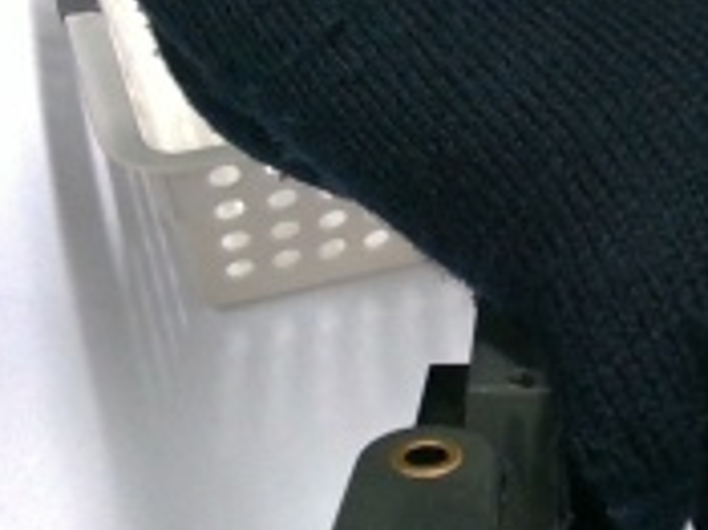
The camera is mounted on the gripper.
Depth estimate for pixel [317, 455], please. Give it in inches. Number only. 10.9
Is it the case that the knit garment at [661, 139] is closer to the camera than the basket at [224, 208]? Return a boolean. true
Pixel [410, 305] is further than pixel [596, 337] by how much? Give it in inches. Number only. 9.3
